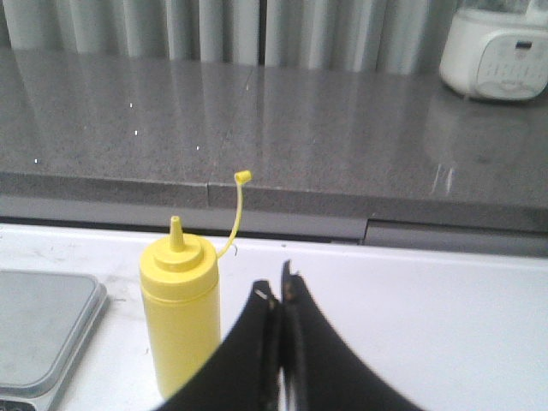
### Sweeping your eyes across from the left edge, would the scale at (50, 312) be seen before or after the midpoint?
Before.

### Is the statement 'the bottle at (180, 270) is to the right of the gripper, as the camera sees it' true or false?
False.

